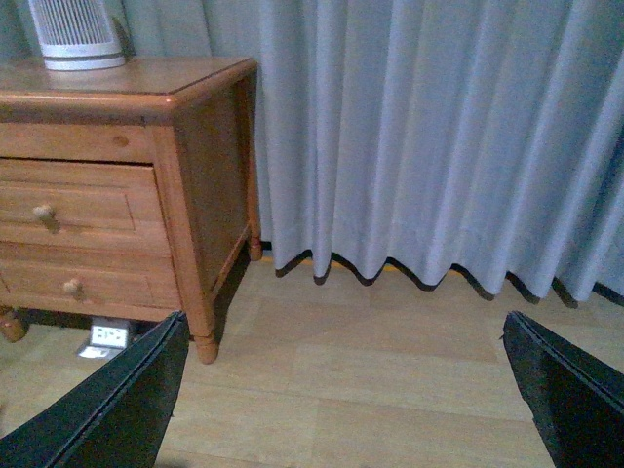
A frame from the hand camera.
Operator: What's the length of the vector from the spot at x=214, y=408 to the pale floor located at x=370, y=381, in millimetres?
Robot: About 289 millimetres
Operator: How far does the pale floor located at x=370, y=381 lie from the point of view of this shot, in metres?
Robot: About 0.733 metres
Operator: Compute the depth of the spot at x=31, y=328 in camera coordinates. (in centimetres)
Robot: About 85.4 centimetres
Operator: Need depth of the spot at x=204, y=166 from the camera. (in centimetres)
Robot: About 59.5 centimetres
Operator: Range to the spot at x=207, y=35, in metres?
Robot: About 0.766 metres
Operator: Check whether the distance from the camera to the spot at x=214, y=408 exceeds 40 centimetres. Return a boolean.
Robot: True
